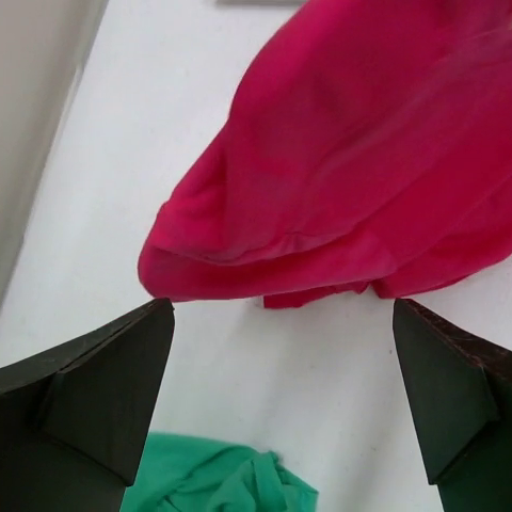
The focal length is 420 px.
Query: What lateral offset do the fingertips have to make up to be aligned with the green fabric at x=219, y=481?
Result: left: 6.8cm
Query: Tell me the distance between the camera and the green fabric at x=219, y=481.
Result: 39.5cm
